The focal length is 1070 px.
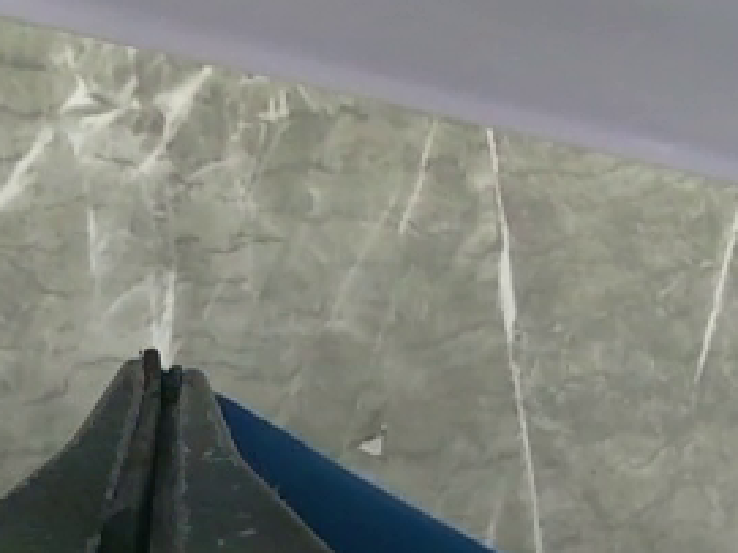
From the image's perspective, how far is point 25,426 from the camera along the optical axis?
0.24 meters

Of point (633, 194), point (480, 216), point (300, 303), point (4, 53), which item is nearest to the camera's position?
point (4, 53)

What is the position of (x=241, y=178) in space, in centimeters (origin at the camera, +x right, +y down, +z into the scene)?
(-3.3, -2.5, 27.5)

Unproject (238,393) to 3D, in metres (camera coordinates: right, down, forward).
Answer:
(-0.033, 0.029, 0.262)

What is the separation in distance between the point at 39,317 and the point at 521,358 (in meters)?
0.13

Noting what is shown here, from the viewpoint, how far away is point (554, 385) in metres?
0.30

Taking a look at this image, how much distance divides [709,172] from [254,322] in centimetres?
16.0

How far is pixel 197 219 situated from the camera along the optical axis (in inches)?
10.51

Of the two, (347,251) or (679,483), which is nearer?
(347,251)

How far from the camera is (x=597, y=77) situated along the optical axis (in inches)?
11.90

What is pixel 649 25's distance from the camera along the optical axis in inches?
10.85

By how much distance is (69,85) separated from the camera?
259 millimetres

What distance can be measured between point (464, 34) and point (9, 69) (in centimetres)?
11.6

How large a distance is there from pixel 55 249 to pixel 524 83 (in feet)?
0.45

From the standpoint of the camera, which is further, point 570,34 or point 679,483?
point 679,483

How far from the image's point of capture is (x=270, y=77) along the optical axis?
0.28m

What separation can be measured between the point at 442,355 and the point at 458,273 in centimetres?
2.4

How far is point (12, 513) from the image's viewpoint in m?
0.09

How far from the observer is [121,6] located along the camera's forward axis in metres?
0.27

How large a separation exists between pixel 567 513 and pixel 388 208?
0.10 m

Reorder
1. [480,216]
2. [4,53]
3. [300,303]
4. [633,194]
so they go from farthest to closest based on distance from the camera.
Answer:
[633,194] → [480,216] → [300,303] → [4,53]

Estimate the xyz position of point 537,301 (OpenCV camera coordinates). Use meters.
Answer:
(0.046, 0.007, 0.308)
